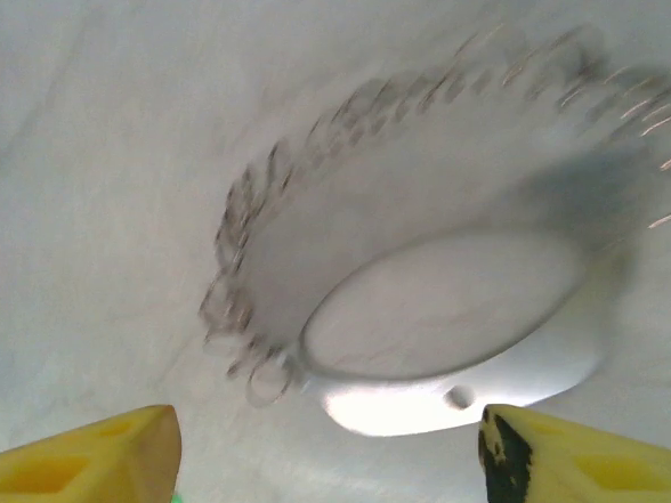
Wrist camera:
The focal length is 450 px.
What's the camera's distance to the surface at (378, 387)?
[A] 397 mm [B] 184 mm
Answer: B
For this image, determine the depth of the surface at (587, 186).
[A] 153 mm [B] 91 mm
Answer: A
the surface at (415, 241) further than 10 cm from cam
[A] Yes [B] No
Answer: A
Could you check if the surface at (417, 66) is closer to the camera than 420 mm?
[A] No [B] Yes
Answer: B
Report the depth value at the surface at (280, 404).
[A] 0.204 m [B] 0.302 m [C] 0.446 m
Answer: A
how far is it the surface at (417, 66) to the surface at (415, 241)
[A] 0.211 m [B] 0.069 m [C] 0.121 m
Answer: B
